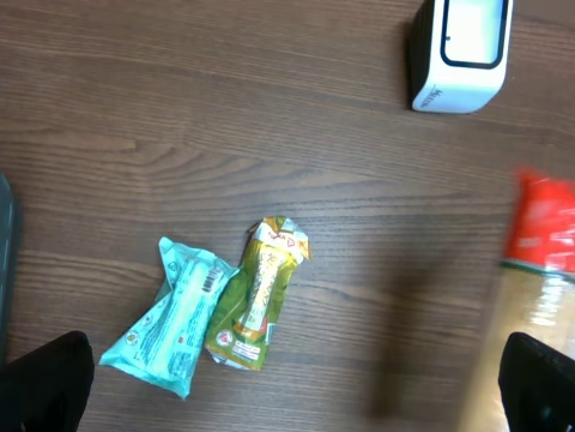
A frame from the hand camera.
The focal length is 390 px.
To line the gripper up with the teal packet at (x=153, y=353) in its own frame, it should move 11.8 centimeters left and 18.0 centimeters down.
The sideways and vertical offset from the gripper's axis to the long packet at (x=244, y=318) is 4.1 centimeters left and 16.2 centimeters down.
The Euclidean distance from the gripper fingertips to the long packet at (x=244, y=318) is 26.2 centimeters.
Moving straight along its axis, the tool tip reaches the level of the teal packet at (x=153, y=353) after 17.8 centimeters.
